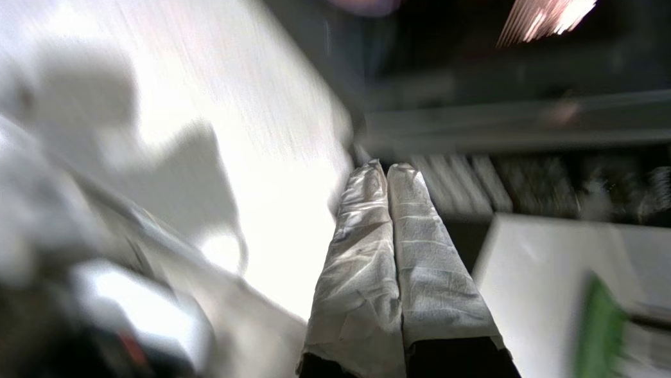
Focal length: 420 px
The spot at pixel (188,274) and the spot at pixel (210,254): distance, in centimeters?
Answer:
Approximately 2.4 cm.
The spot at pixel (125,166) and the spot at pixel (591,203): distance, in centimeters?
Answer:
Approximately 35.2 cm.
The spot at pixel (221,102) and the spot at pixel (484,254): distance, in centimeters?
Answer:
Approximately 49.4 cm.
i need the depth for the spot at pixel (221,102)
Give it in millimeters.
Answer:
Around 360 mm.
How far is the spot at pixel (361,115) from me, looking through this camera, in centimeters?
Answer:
41.8 cm, roughly.
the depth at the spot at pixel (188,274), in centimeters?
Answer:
The camera is 34.0 cm from the spot at pixel (188,274).
